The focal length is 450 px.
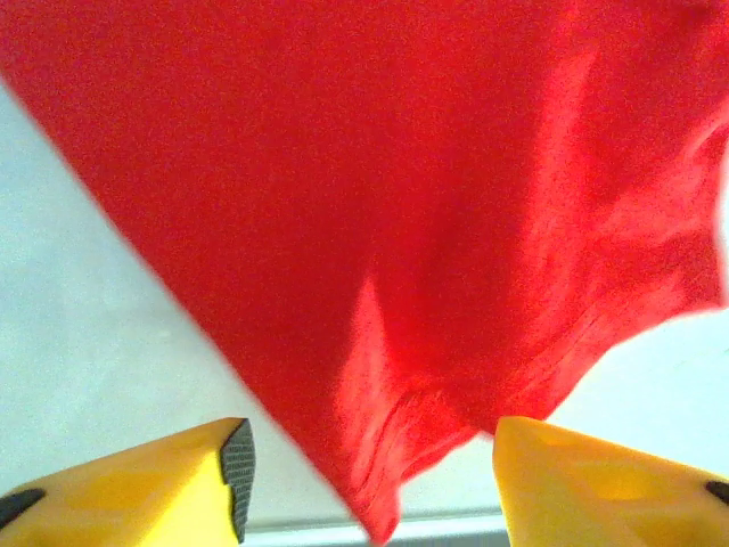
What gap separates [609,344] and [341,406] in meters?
0.095

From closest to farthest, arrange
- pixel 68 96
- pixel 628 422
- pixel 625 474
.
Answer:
pixel 625 474 < pixel 68 96 < pixel 628 422

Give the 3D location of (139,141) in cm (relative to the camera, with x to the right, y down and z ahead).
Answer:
(-5.7, -3.3, 11.3)

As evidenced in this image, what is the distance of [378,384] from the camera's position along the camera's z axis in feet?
0.466

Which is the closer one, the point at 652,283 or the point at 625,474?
the point at 625,474

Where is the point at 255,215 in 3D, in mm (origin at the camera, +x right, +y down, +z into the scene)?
(-29, -15, 120)

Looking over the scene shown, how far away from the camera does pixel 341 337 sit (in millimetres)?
133

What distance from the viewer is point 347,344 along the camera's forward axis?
134 millimetres

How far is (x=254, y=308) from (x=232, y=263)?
0.045ft

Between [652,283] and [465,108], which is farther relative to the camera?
[652,283]

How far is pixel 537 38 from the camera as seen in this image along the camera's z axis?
0.119 meters

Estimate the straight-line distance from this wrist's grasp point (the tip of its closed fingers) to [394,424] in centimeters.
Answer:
5.8

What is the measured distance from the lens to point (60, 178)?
0.115 m

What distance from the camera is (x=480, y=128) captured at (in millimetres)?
122

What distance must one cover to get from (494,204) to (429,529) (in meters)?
0.121

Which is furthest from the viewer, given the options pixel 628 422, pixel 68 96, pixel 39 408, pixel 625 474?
pixel 628 422

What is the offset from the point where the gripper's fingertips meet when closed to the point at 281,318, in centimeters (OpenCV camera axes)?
(-2.5, -2.2, 3.3)

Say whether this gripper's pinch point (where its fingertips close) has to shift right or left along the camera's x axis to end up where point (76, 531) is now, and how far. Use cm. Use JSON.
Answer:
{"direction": "left", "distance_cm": 4.0}

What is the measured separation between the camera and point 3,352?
0.124 m

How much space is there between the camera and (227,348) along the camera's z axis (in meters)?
0.131

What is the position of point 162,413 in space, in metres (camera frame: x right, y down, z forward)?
(-0.062, 0.043, 0.136)

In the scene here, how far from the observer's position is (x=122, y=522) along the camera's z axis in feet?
0.188

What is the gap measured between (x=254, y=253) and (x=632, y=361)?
0.136 metres

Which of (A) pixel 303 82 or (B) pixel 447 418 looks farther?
(B) pixel 447 418

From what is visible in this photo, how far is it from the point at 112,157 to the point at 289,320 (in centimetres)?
6.2

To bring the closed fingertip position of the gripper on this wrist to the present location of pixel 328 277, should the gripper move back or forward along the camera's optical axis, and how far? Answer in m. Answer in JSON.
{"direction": "forward", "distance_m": 0.032}

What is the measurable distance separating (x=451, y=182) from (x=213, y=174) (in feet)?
0.211
